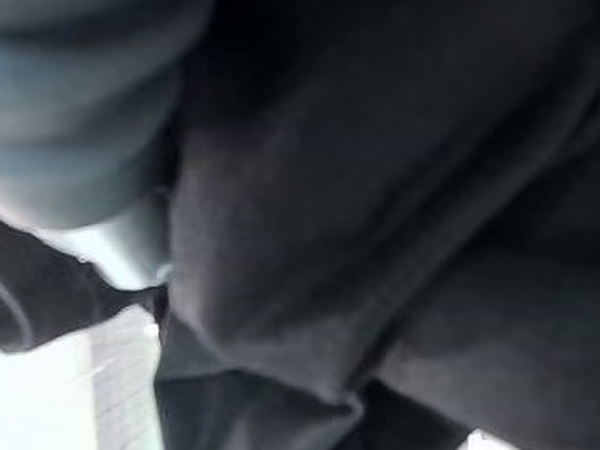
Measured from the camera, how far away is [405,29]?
70 millimetres

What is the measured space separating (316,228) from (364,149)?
0.040ft

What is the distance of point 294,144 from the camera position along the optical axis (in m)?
0.070

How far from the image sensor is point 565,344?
7.1 cm

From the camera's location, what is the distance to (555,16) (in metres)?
0.072

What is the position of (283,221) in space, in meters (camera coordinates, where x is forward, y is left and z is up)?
(0.071, 0.002, 0.000)

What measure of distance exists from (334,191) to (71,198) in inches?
1.54

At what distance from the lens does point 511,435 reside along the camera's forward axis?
0.080 metres

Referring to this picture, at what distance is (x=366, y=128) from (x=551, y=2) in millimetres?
32

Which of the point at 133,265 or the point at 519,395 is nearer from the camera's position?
the point at 519,395

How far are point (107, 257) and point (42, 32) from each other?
0.167 feet

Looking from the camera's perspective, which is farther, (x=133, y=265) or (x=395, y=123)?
(x=133, y=265)

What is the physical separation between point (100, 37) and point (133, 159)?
21mm

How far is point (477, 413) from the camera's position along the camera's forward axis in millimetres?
80

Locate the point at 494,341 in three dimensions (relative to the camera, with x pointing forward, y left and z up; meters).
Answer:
(0.073, -0.026, -0.016)

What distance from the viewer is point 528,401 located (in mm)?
75

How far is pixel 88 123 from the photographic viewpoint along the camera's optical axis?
7.1 centimetres

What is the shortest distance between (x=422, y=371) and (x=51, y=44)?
6.5 cm

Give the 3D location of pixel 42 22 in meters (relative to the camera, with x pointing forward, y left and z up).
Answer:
(0.060, 0.029, 0.023)

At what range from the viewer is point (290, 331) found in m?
0.074

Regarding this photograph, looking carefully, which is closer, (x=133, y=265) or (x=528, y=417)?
(x=528, y=417)
